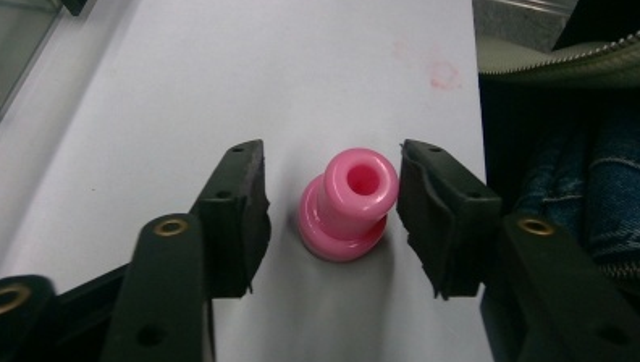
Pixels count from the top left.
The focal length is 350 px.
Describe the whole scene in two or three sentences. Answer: A glossy pink plastic piece with a round hole in its top and a wider base stands on a white surface. Two dark gripper fingers with brass-coloured rings reach in from the left and right, on either side of it. Along the right edge, past the white surface, there is blue denim and a pale item with a zip.
Work out how far the pink spool at (348,202) is from the camera's viewpoint. Answer in cm. Answer: 8.0 centimeters
Okay, how far behind pixel (175,359) does pixel (425,346) sit (cm)? Answer: 6.3 centimeters
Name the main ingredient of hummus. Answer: Chickpeas
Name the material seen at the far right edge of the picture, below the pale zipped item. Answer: Blue denim
Depth check: which is nearer the camera, pixel (223,15) or pixel (154,210)? Answer: pixel (154,210)
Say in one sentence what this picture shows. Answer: A dark two-fingered gripper is positioned around a small pink plastic object standing on a white surface.
